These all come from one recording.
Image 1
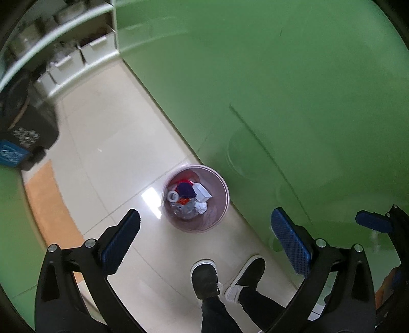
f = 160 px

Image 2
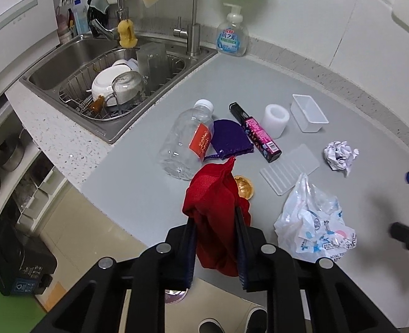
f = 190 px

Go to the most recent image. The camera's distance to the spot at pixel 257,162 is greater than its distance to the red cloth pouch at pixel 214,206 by 19.7 cm.
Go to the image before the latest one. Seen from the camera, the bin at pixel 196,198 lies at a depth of 60.8 cm.
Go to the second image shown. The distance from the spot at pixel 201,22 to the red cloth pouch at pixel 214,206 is 60.3 cm.
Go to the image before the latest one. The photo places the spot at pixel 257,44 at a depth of 16.6 cm.
